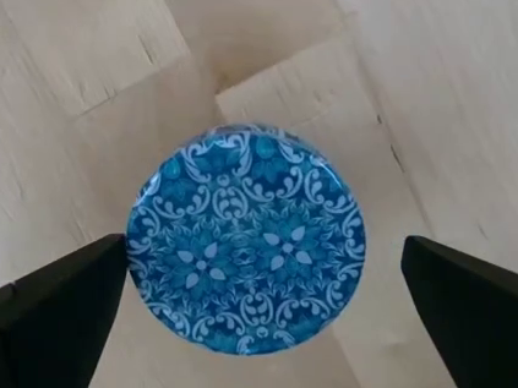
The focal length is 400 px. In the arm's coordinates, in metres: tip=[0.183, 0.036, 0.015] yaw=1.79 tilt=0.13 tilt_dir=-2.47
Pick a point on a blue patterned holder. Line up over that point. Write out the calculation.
Blue patterned holder: at (246, 231)
Spot straight below the gripper: (270, 253)
Gap right in the picture ≈ -0.006 m
Gap up in the picture ≈ 0.009 m
Picture right, in the arm's axes = (cos(yaw), sin(yaw)) = (cos(1.79), sin(1.79)) = (-0.217, 0.976)
Picture up, in the arm's axes = (-sin(yaw), cos(yaw)) = (-0.976, -0.217)
Move = gap right · picture right + gap up · picture up = -0.006 · (-0.217, 0.976) + 0.009 · (-0.976, -0.217) = (-0.007, -0.008) m
Goal = tip + move = (0.183, 0.036) + (-0.007, -0.008) = (0.176, 0.028) m
Length of the move = √((-0.007)² + (-0.008)²) = 0.011 m
Lined up already (within 0.02 m)? 0.011 < 0.02, so yes
